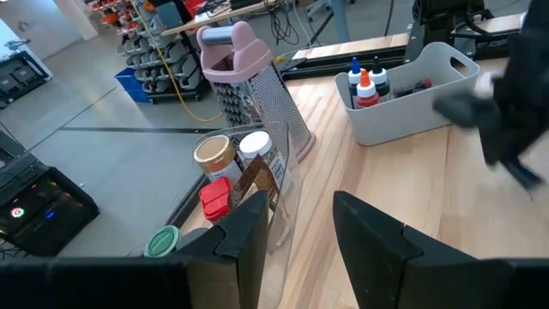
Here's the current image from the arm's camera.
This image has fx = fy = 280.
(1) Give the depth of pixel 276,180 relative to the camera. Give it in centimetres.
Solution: 39.0 cm.
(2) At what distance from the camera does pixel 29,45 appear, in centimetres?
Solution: 484.4 cm.
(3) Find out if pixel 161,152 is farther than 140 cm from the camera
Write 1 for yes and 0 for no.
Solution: 1
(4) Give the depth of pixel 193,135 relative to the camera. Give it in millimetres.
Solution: 2545 mm.
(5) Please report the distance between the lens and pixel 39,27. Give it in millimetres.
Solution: 4890 mm.
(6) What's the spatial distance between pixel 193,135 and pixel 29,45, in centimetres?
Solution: 460.8 cm.
